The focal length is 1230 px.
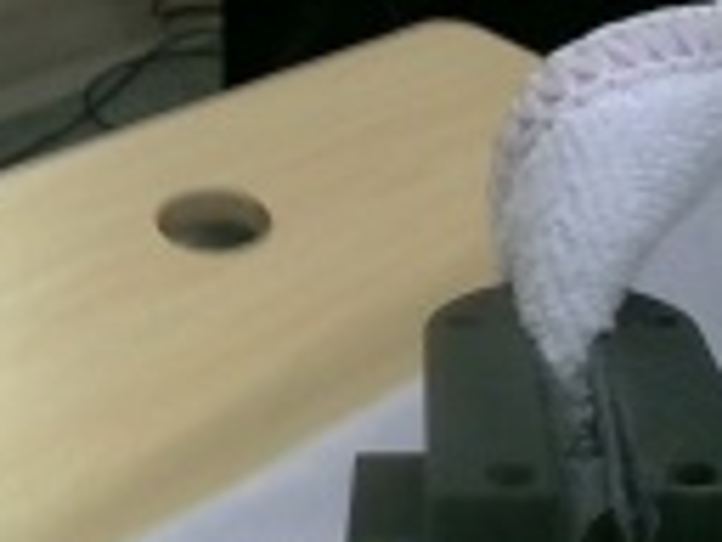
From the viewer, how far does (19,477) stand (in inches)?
16.11

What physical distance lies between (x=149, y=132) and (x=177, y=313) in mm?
141

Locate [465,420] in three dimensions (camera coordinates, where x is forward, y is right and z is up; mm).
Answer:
(89, 8, -11)

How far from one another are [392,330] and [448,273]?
0.047 meters

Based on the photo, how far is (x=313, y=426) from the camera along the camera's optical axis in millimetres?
439

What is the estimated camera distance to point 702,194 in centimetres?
14.0

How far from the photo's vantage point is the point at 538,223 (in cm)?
12.2

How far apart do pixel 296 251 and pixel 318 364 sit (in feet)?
0.248

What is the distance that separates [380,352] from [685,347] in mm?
376

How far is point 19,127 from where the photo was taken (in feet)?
6.061

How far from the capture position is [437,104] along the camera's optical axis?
2.116ft

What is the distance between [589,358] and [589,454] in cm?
1.3

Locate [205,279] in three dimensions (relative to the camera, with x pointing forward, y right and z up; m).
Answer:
(0.505, -0.062, -0.004)

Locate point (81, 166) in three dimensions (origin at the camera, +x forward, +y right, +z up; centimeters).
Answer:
(56.6, -12.5, 4.7)

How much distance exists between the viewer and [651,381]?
0.306ft

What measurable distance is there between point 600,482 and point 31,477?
344mm

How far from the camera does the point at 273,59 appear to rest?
5.336 feet

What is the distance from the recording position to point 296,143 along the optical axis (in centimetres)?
60.1
